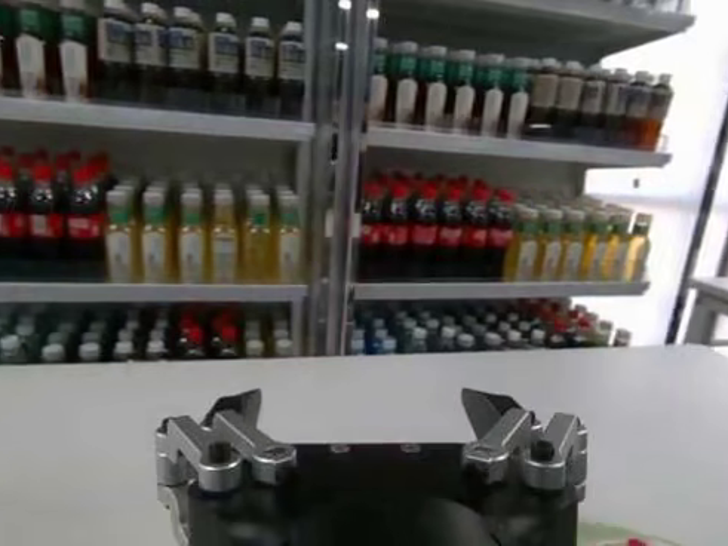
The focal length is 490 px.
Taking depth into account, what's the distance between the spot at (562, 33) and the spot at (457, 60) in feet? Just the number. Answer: 1.6
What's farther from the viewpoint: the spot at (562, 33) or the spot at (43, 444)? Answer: spot at (562, 33)
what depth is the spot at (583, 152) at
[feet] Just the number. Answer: 4.2
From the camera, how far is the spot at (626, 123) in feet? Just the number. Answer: 4.4
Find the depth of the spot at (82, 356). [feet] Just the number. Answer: 3.4
